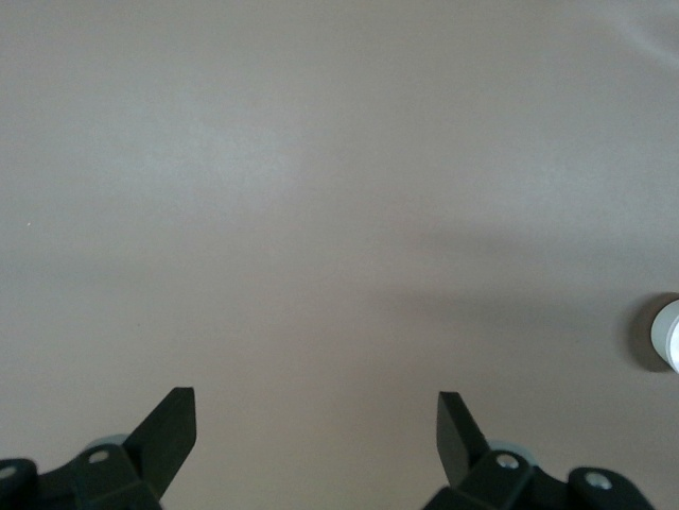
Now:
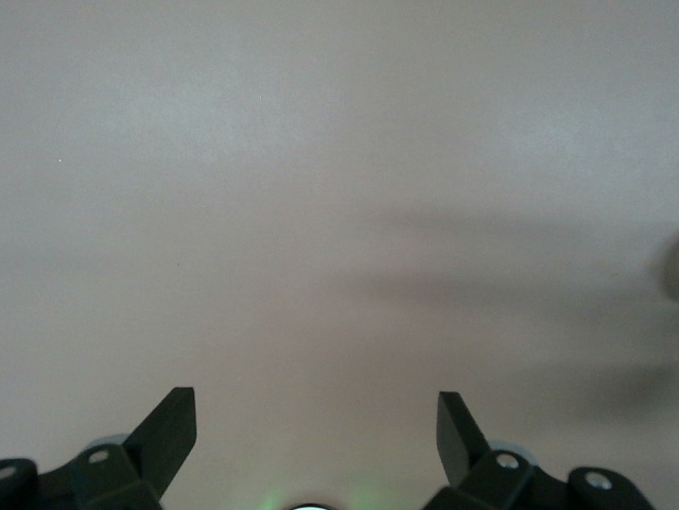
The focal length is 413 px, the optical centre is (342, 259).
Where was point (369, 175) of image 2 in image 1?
[324, 242]
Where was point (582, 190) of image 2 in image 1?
[537, 259]
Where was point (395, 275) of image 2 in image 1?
[351, 340]
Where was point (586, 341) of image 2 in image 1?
[548, 410]
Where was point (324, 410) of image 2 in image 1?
[281, 475]
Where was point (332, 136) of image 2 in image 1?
[288, 205]
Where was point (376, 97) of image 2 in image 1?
[329, 168]
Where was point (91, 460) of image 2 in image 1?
on the gripper
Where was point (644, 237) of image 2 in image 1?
[602, 305]
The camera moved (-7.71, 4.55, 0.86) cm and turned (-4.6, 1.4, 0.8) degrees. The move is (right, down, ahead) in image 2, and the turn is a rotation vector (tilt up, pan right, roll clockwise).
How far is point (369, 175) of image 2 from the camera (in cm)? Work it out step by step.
In image 1: (324, 242)
Lens distortion: small
Without the rotation = (324, 242) rotated by (4.6, -1.4, -0.8) degrees = (313, 209)
Shift in x = 313 - 369 = -56 px
Pixels from centre = 313 - 342 = -29 px
Depth = (focal length * move right - pixels from centre * move ahead) / shift = (413 * (-7.71) - (-29) * 0.86) / (-56) = (-3184.23 - (-24.94)) / (-56) = -3159.29 / (-56) = 56.4 cm
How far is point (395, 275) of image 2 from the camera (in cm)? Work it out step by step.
In image 1: (351, 340)
Lens distortion: small
Without the rotation = (351, 340) rotated by (4.6, -1.4, -0.8) degrees = (342, 306)
Shift in x = 342 - 395 = -53 px
Pixels from centre = 342 - 342 = 0 px
Depth = (focal length * move right - pixels from centre * move ahead) / shift = (413 * (-7.71) - 0 * 0.86) / (-53) = (-3184.23 - 0) / (-53) = -3184.23 / (-53) = 60.1 cm
